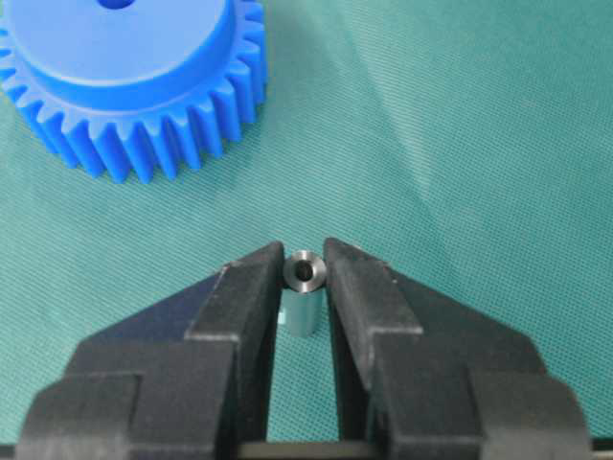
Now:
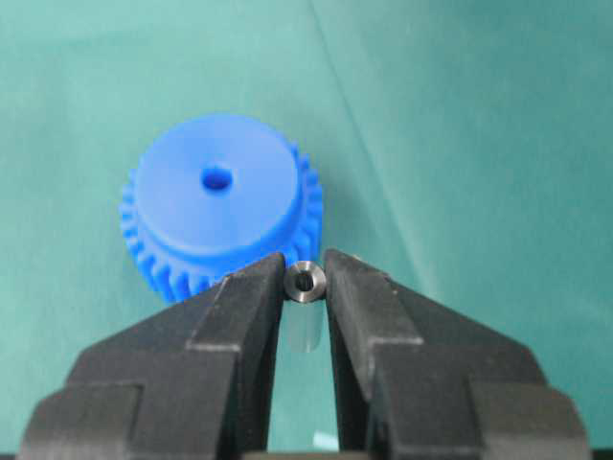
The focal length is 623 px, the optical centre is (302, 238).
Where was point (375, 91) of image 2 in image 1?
out of view
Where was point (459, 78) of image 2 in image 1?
out of view
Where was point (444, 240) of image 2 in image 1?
[435, 118]
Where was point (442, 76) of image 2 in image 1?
out of view
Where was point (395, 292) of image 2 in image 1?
on the gripper
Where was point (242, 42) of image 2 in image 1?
out of view
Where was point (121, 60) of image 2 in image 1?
out of view
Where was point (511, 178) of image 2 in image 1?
[511, 44]
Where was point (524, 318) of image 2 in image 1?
[538, 202]
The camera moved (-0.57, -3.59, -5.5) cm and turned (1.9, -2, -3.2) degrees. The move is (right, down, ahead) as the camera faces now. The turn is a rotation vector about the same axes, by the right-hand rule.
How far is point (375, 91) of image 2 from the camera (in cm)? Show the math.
Match in image 1: out of view, so can't triangulate
Depth ≈ 33.6 cm
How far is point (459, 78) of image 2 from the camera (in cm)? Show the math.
Match in image 1: out of view, so can't triangulate
Depth ≈ 33.9 cm
